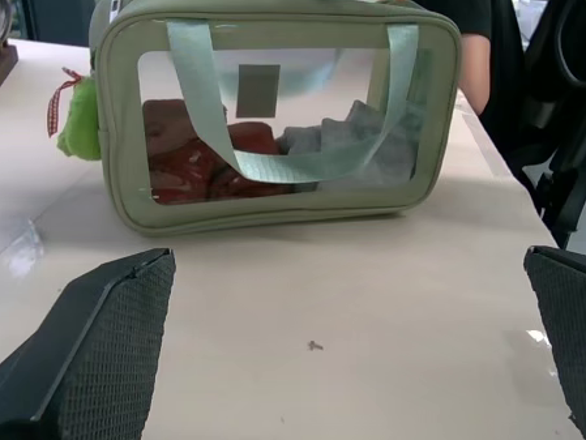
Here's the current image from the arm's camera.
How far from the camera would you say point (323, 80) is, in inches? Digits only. 14.2
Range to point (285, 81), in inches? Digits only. 14.1
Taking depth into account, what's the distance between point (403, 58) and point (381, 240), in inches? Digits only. 5.1
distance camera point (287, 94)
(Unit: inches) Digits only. 14.3
